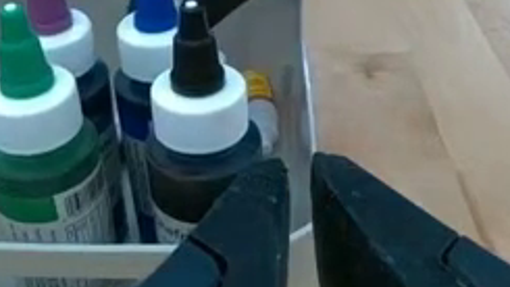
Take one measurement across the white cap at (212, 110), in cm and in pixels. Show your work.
Physical span: about 2.4 cm
Edge pixels: (153, 117), (246, 107)
Span in pixels = sqrt((246 - 153)^2 + (117 - 107)^2) = 94 px
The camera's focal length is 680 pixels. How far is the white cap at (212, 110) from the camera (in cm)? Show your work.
Distance from the camera = focal length * physical span / span in pixels = 680 * 2.4 / 94 = 17.4 cm
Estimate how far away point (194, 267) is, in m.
0.068
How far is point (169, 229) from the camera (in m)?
0.184
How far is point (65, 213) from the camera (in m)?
0.195
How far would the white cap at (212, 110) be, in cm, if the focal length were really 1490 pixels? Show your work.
Distance from the camera = focal length * physical span / span in pixels = 1490 * 2.4 / 94 = 38.0 cm
